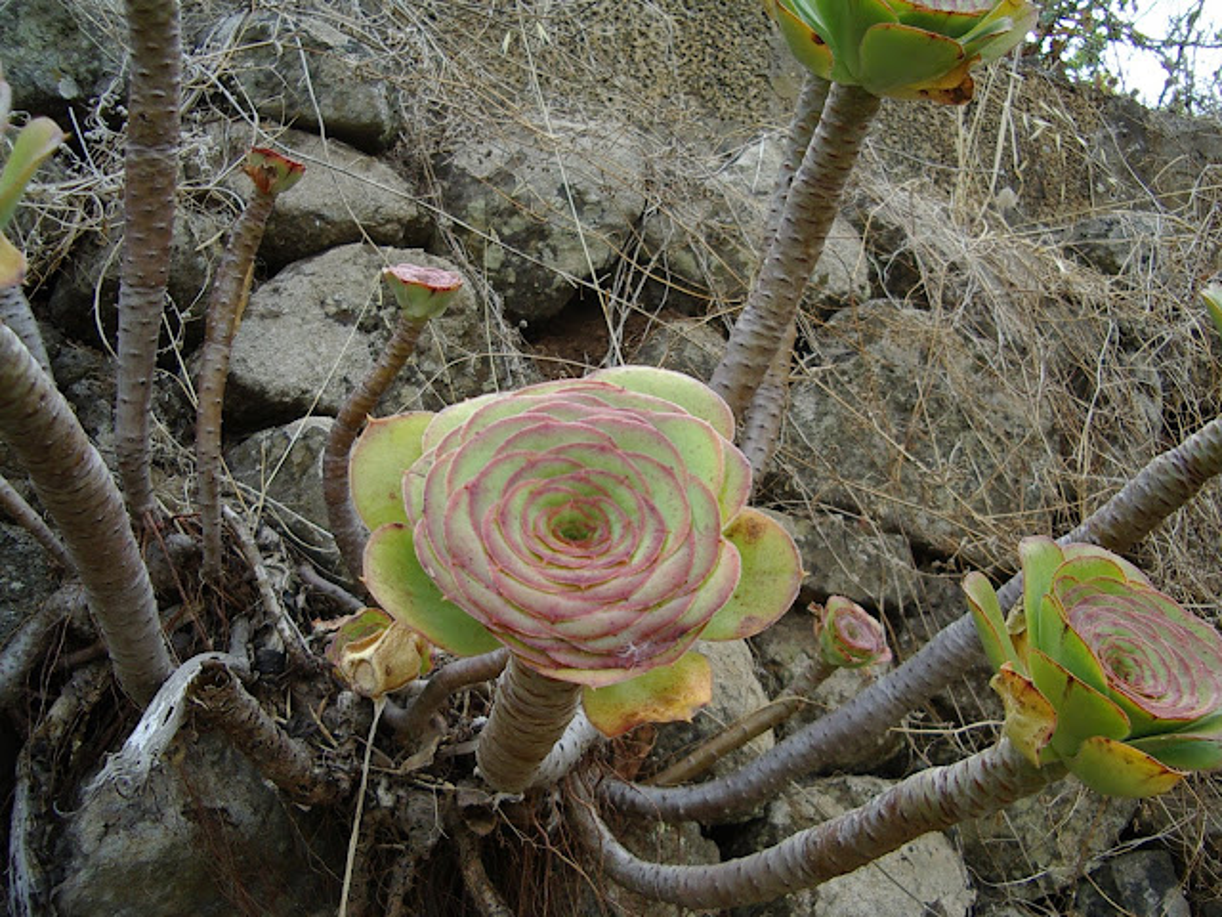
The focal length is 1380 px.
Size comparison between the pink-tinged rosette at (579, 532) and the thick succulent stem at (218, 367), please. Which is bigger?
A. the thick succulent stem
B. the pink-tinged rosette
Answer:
A
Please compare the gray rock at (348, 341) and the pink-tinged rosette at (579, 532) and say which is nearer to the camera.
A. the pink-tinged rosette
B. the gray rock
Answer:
A
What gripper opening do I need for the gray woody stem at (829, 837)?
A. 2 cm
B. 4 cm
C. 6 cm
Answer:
A
